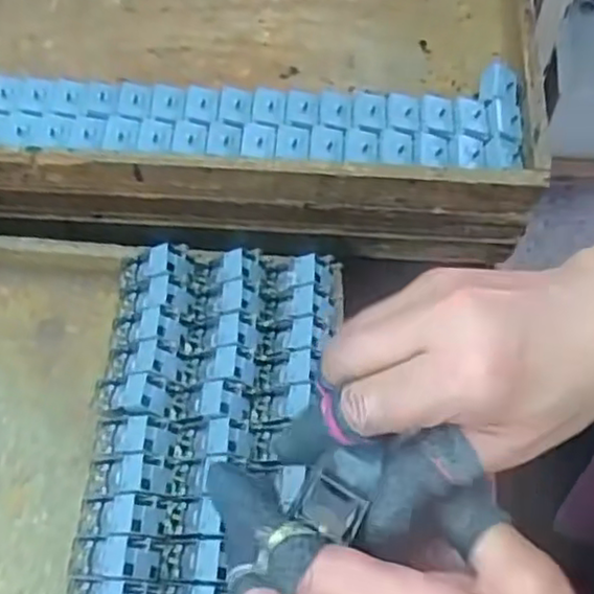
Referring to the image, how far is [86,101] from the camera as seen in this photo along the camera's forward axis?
0.488 metres

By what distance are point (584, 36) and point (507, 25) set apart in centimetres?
71.3

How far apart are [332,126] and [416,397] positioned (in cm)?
27.5

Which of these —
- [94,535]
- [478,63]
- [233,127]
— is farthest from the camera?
[478,63]

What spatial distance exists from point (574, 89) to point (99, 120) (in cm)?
89.3

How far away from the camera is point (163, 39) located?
1.792 feet

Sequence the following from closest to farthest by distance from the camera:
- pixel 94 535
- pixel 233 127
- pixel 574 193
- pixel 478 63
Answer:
pixel 94 535 → pixel 233 127 → pixel 478 63 → pixel 574 193

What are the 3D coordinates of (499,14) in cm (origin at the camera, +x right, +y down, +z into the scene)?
(15.9, -22.1, 54.0)

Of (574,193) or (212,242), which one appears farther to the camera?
(574,193)

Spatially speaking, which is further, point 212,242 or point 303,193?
point 212,242

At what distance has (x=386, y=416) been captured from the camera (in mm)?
254

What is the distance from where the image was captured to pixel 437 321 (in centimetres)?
25.4

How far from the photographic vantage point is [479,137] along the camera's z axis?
47.4 centimetres

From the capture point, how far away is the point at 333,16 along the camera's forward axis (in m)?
0.556

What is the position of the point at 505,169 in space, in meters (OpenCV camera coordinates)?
(0.139, -0.084, 0.458)

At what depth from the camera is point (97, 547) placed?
1.377ft

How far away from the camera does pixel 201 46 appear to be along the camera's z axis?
0.544 meters

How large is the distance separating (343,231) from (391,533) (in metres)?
0.291

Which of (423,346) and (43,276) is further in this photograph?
(43,276)

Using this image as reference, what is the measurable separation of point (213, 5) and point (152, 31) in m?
0.056

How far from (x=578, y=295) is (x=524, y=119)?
0.255 m

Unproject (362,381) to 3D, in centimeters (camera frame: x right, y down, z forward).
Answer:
(2.5, 3.2, 26.4)

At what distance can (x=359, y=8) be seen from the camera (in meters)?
0.558
